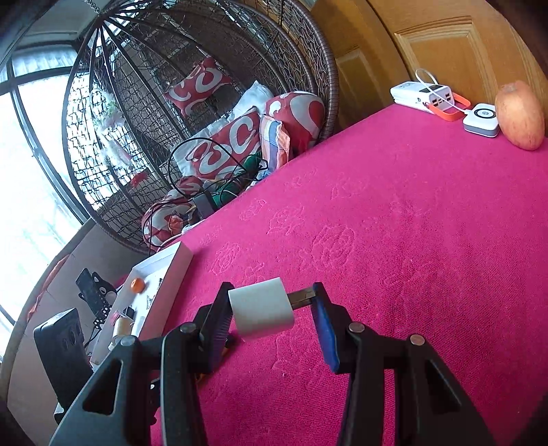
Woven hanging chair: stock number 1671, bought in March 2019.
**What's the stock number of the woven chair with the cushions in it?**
1671

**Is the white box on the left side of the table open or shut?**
Open at the top

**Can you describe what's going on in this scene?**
A black gripper is holding a pale object over a table covered with a bright pink cloth. A few small items sit on the far right of the table and an open white box is on the left. Behind the table are a dark woven seat piled with cushions and a wooden panelled surface.

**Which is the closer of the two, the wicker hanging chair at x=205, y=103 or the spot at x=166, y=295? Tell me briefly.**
the spot at x=166, y=295

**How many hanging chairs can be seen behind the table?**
There is one hanging chair.

